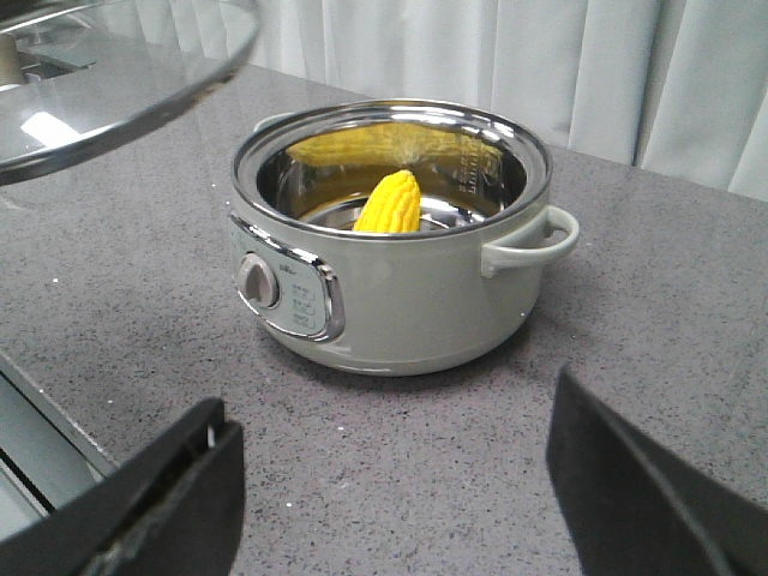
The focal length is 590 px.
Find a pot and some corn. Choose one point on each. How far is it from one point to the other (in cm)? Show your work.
Pot: at (366, 303), depth ≈ 37.5 cm
Corn: at (393, 207), depth ≈ 47.4 cm
Gap across the image ≈ 7.5 cm
Depth gap = 47.4 - 37.5 = 9.9 cm
Total distance = √(gap across the image² + depth gap²) = √(7.5² + 9.9²) = 12.4 cm
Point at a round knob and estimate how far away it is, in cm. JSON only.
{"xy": [257, 282], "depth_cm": 40.2}
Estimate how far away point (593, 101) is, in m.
0.715
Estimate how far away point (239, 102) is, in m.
0.932
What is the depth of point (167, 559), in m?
0.083
